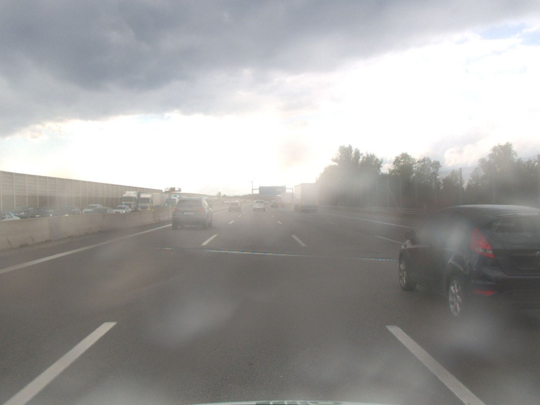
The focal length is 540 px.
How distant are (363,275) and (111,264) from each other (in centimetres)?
612

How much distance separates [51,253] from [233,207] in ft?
203

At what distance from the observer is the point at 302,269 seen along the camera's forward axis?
12.1 m

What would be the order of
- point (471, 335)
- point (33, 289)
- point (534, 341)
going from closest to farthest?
point (534, 341) < point (471, 335) < point (33, 289)

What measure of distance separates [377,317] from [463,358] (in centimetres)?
194

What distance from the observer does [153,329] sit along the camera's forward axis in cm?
656

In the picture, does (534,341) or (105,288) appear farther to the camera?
(105,288)

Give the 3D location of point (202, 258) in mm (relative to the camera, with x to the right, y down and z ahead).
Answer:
(-1827, 1444, 14757)

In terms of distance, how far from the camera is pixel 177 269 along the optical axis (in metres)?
12.5

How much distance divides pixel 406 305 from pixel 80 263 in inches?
337

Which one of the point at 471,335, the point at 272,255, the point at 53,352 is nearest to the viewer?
the point at 53,352

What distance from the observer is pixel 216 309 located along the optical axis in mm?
7760

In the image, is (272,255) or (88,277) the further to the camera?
(272,255)

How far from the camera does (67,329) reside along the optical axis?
651 centimetres

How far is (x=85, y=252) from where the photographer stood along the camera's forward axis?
16.4 m

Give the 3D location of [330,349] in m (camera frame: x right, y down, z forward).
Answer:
(0.63, 1.47, 5.70)

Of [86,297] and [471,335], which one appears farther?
[86,297]

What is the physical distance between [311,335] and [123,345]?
6.90 ft

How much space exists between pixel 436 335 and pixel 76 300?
533 centimetres

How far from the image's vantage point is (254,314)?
7.43 meters

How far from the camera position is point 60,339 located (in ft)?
19.8

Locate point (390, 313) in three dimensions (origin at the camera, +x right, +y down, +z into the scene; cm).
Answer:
(167, 147, 757)

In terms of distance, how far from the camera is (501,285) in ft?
18.9
